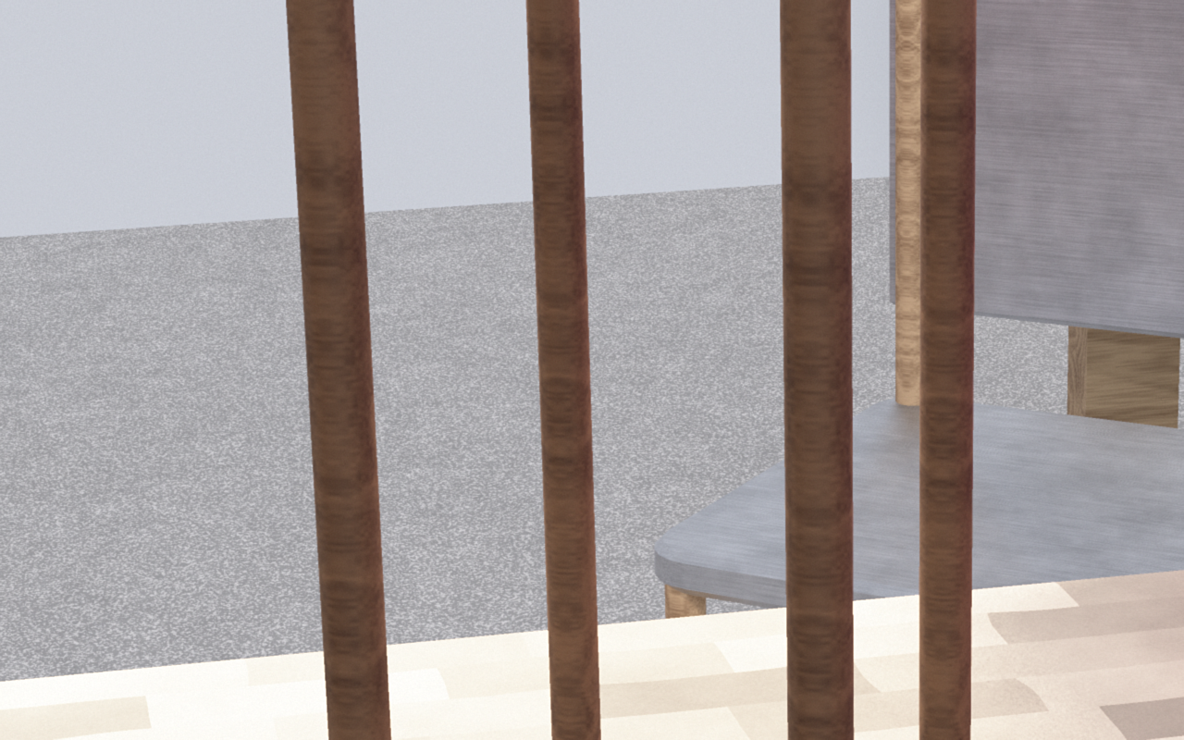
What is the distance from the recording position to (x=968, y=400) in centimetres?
49.0

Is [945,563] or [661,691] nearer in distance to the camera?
[945,563]

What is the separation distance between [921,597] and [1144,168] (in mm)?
1643

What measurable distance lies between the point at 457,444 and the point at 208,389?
18.50 inches

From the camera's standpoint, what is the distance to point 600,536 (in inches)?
132.21

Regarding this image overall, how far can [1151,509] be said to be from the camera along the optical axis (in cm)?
197.0

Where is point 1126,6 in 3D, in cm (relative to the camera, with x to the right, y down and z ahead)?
(38.9, -26.5, 207.3)

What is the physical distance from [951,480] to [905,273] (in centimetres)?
172.2

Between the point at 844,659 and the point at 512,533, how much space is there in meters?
3.00

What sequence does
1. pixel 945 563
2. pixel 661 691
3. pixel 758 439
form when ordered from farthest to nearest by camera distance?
pixel 758 439 > pixel 661 691 > pixel 945 563

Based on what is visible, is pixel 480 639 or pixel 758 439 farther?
pixel 758 439

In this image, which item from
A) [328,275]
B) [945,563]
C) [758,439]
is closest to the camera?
[328,275]

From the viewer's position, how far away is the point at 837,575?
0.39 m

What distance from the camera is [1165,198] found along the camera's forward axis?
2.09 m

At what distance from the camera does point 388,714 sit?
0.42m

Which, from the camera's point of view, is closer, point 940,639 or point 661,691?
point 940,639

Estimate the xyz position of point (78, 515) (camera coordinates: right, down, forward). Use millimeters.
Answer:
(-630, 179, 3492)

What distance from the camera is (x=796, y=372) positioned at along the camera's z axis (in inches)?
14.98

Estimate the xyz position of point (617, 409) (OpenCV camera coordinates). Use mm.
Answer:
(35, 53, 3869)

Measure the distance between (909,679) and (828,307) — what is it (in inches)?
13.32

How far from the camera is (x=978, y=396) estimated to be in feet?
12.73

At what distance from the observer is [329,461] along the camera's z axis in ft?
1.32

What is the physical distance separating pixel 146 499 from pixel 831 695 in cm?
320.8
